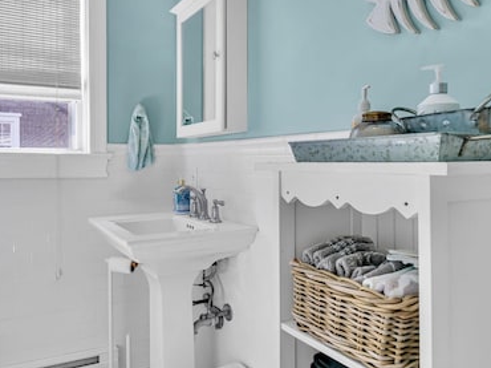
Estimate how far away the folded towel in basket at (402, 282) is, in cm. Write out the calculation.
Endpoints: (385, 289), (418, 289)
True size ≈ 7.1 cm
Apparent size = 418 - 385 = 33 px
Focal length ≈ 420 px
Distance = focal length · true size / apparent size = 420 · 7.1 / 33 = 90.4 cm
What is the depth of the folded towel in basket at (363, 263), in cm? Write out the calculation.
Endpoints: (335, 270), (385, 255)
True size ≈ 13.4 cm
Apparent size = √((385 - 335)² + (270 - 255)²) = 52 px
Distance = focal length · true size / apparent size = 420 · 13.4 / 52 = 108.2 cm
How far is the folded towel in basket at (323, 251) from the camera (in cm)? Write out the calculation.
Endpoints: (301, 260), (353, 236)
True size ≈ 17.1 cm
Apparent size = √((353 - 301)² + (260 - 236)²) = 57 px
Distance = focal length · true size / apparent size = 420 · 17.1 / 57 = 126.0 cm
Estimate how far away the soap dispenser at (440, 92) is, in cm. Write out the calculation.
Endpoints: (438, 64), (438, 112)
True size ≈ 10.6 cm
Apparent size = 112 - 64 = 48 px
Distance = focal length · true size / apparent size = 420 · 10.6 / 48 = 92.8 cm
